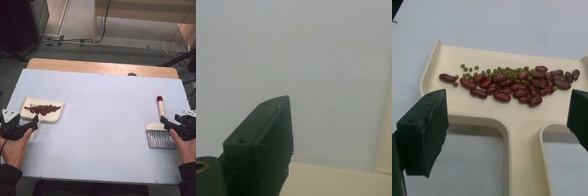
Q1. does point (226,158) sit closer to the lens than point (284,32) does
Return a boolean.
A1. True

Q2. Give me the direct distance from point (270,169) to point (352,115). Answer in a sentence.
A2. The real-world distance between point (270,169) and point (352,115) is approximately 11.9 cm.

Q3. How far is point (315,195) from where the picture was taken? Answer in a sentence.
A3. The estimated depth of point (315,195) from the camera is 15.9 cm.

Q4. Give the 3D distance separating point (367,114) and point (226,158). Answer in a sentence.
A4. The direct distance between point (367,114) and point (226,158) works out to 13.0 cm.

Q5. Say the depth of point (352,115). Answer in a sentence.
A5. Point (352,115) appears at a camera distance of 18.7 cm.

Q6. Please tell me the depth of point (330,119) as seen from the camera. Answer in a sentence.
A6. The camera depth at point (330,119) is 19.1 cm.

